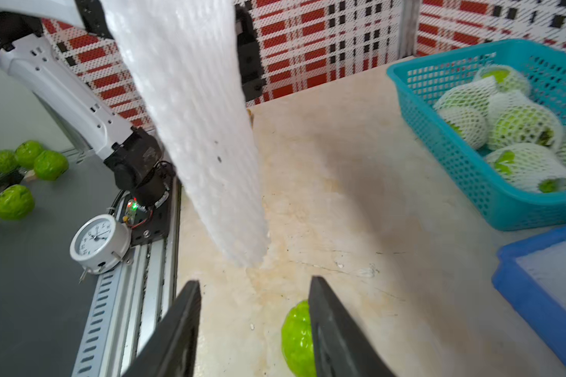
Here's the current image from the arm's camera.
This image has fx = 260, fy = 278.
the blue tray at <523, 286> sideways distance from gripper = Right by 283 mm
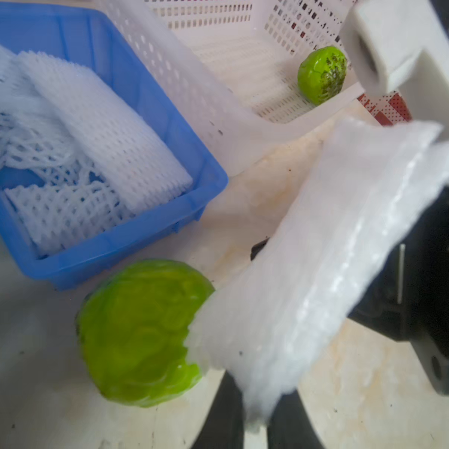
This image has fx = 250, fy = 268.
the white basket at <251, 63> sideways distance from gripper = Left by 4 mm
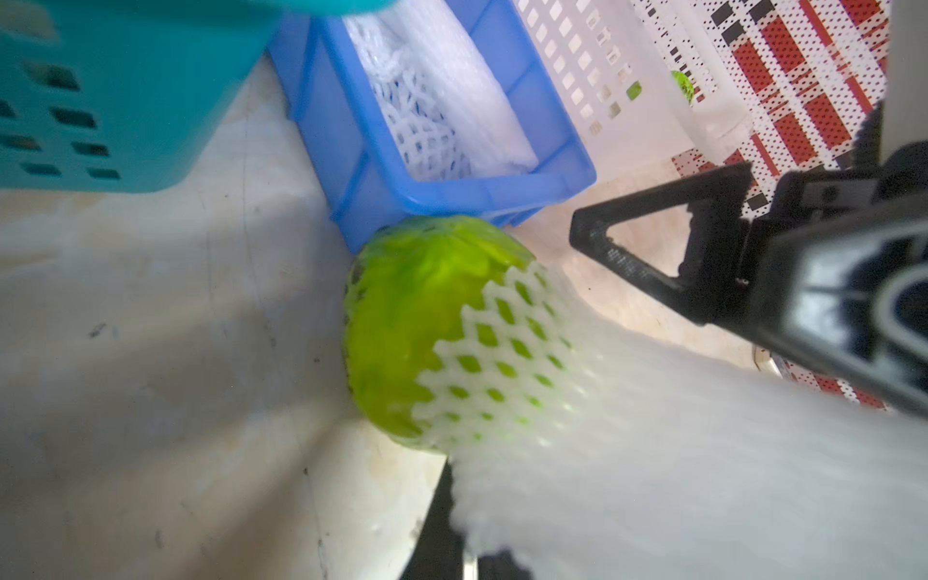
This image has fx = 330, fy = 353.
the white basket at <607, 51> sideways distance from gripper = Right by 73 mm
